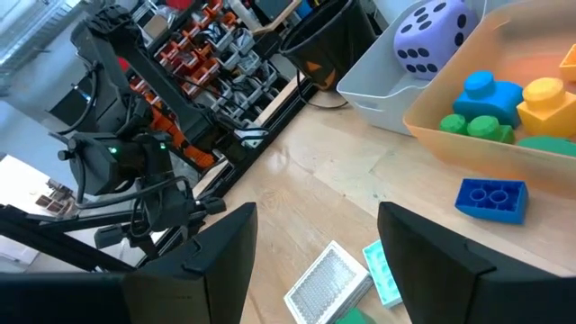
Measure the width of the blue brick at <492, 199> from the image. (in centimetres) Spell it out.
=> four centimetres
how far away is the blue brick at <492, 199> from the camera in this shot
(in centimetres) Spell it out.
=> twenty-five centimetres
